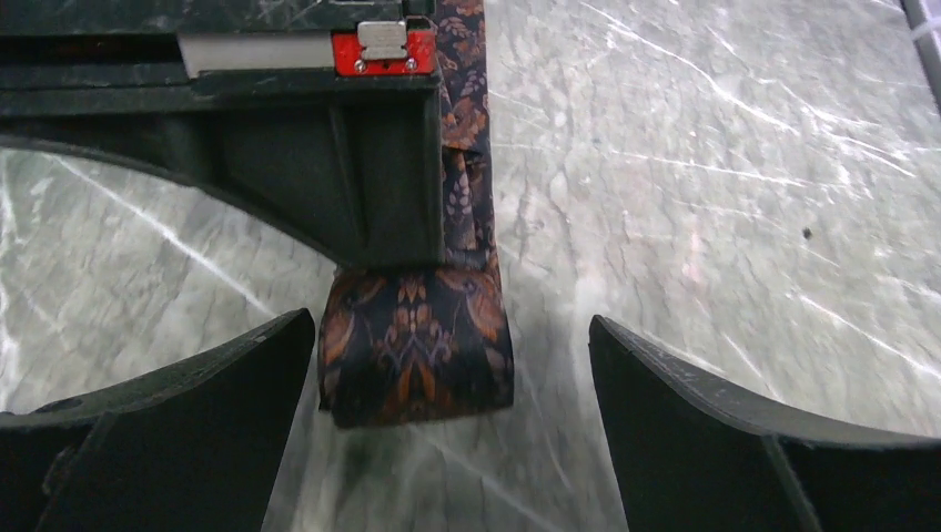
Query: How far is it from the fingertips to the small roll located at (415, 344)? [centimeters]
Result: 2.8 cm
